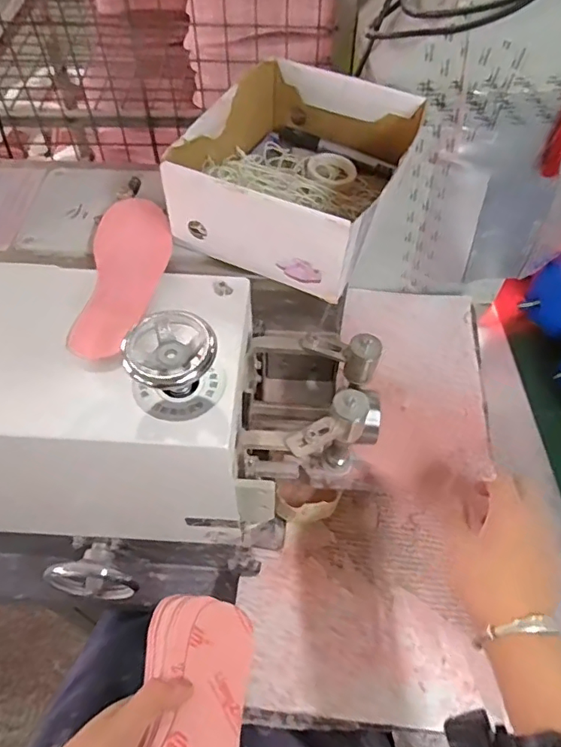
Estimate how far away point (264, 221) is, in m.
0.480
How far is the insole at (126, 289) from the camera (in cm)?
48.1
